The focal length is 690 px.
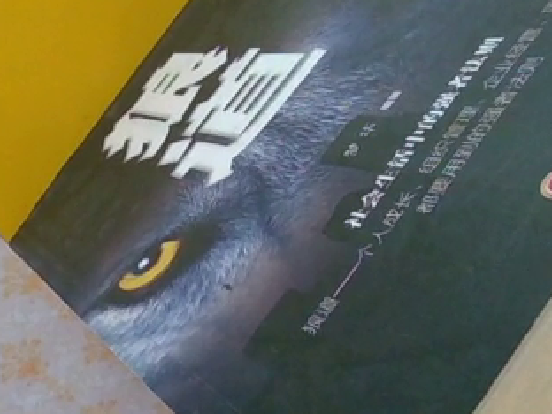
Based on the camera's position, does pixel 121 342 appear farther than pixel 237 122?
No

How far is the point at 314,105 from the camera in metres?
0.168

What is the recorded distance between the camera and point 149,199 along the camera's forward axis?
0.194 meters

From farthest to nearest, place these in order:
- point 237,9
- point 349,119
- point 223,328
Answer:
point 237,9
point 349,119
point 223,328

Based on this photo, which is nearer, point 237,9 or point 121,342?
point 121,342

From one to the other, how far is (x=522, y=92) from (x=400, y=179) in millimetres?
24

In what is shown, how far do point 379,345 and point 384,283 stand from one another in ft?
0.039

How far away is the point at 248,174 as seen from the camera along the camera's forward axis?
167 mm

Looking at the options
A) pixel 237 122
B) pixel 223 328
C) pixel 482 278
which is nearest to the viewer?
pixel 482 278

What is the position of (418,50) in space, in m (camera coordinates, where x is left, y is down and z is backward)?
(-0.029, -0.033, -0.155)

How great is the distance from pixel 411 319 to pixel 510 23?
0.215ft

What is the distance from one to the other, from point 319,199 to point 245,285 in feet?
0.075

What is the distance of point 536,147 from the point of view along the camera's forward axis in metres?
0.115

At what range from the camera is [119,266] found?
180 mm

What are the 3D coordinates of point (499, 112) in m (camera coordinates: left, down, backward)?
(-0.037, -0.016, -0.125)

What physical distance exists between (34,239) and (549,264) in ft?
0.601

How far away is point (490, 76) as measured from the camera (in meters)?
0.133

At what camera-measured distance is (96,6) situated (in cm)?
26.1

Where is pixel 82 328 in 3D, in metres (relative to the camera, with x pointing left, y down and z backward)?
(0.211, 0.132, -0.727)

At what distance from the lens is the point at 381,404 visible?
100mm

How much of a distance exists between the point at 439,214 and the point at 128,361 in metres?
0.073

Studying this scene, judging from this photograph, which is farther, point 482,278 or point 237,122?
point 237,122

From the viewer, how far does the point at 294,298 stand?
0.126 metres
